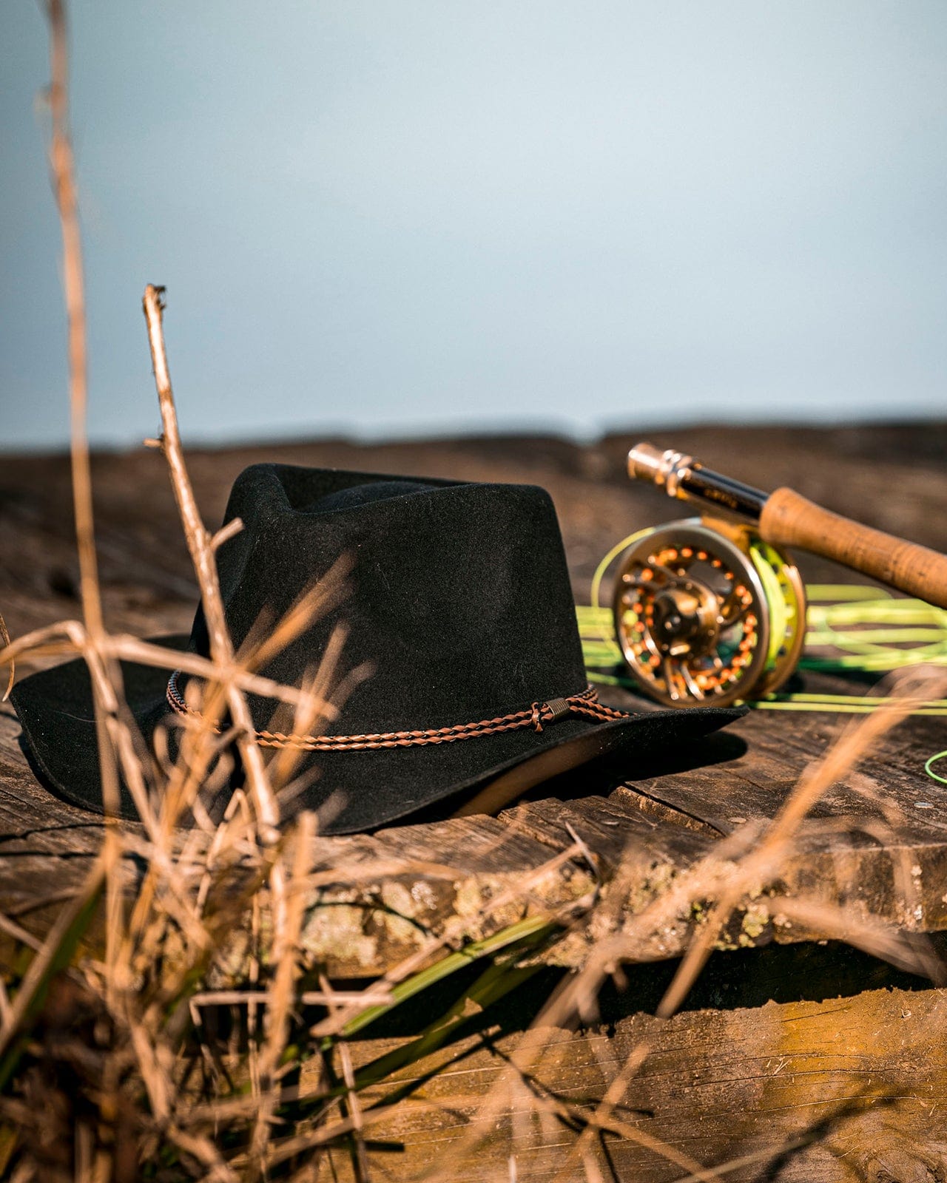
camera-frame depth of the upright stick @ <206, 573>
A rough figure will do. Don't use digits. sixty-six centimetres
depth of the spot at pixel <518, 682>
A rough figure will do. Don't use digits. seventy-nine centimetres
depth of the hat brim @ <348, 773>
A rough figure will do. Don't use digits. seventy-six centimetres
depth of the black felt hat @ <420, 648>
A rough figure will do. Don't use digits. seventy-seven centimetres
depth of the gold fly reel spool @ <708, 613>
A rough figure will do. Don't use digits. ninety-seven centimetres
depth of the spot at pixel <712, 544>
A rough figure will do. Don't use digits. ninety-nine centimetres
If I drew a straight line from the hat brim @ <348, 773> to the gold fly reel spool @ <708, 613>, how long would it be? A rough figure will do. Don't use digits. twenty-nine centimetres
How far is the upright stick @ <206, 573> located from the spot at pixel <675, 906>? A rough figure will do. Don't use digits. twenty-three centimetres
